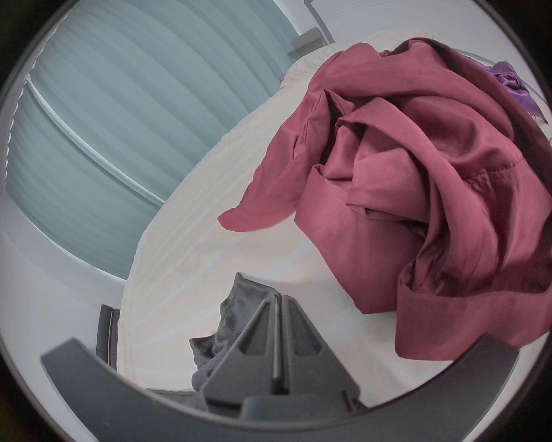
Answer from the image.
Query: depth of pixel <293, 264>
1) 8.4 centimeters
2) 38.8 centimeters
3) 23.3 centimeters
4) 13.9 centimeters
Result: 4
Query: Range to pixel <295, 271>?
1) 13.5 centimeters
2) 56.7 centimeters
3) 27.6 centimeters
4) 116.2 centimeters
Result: 1
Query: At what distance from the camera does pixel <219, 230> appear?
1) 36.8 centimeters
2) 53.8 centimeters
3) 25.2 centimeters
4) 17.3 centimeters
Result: 3
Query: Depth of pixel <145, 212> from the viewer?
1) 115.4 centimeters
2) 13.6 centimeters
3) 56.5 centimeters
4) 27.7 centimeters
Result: 1
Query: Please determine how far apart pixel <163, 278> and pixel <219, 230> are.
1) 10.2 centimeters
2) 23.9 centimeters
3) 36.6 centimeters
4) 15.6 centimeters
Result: 2
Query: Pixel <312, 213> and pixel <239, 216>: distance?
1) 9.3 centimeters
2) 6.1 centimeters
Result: 1
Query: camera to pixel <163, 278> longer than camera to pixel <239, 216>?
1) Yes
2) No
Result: 1
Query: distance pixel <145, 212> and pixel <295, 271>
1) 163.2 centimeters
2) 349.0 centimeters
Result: 1
